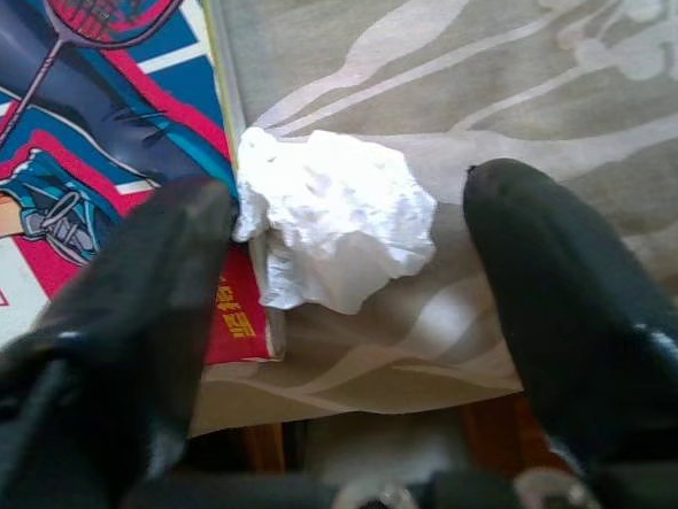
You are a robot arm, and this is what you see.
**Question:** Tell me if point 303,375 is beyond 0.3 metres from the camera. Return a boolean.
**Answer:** false

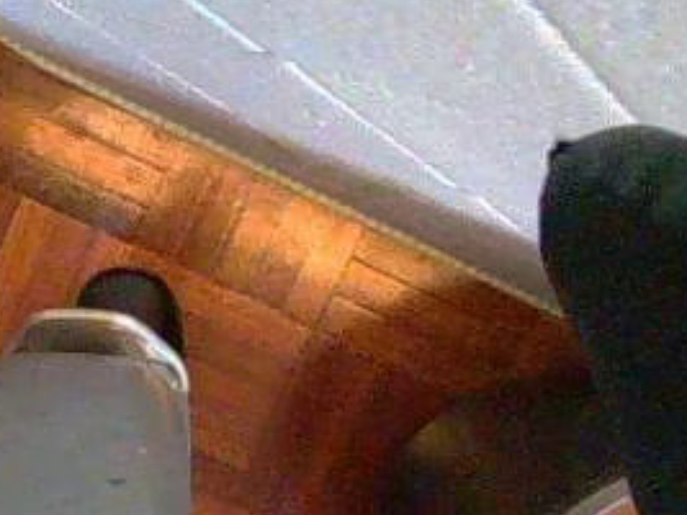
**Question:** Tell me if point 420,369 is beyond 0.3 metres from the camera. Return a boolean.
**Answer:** true

